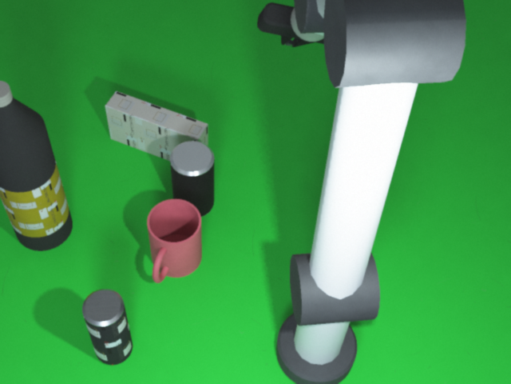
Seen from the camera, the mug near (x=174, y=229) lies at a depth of 1142 mm.
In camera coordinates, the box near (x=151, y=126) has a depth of 1187 mm.
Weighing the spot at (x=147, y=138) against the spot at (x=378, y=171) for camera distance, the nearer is the spot at (x=378, y=171).
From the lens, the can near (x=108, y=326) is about 927 mm away.
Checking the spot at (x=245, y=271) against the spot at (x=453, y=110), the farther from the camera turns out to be the spot at (x=453, y=110).
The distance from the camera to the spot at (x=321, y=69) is 1387 mm.
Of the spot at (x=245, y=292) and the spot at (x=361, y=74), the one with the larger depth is the spot at (x=245, y=292).
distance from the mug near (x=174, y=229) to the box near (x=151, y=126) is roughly 175 mm
